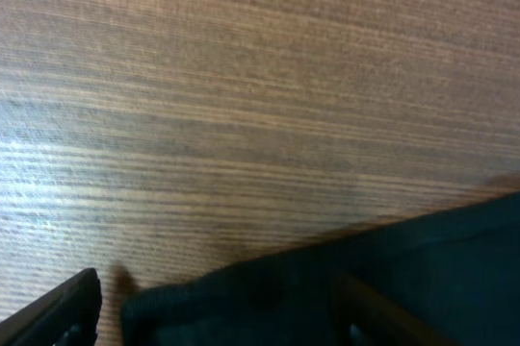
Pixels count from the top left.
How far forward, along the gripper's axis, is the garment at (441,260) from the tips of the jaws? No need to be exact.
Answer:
3 centimeters.
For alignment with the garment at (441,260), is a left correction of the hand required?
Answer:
No.
